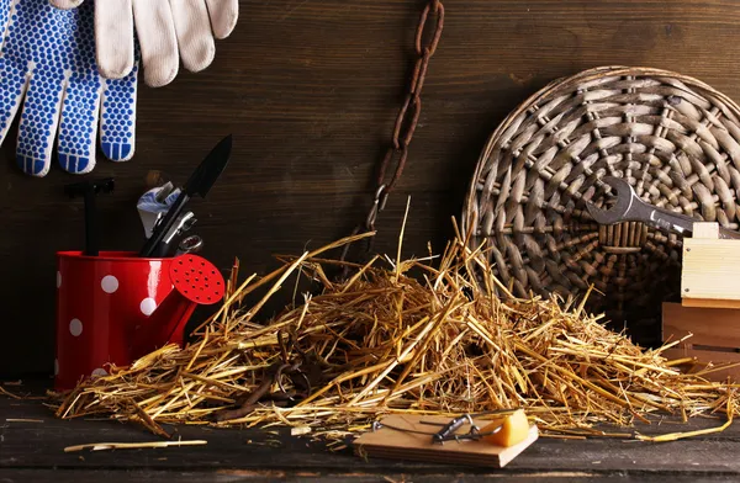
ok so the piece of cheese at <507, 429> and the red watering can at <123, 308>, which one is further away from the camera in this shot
the red watering can

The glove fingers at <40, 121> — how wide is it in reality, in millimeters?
29 mm

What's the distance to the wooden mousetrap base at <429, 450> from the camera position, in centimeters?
74.5 cm

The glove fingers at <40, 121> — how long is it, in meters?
0.083 m

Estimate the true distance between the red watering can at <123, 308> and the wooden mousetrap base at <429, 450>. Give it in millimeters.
280 mm

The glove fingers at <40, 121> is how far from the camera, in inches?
40.6 in

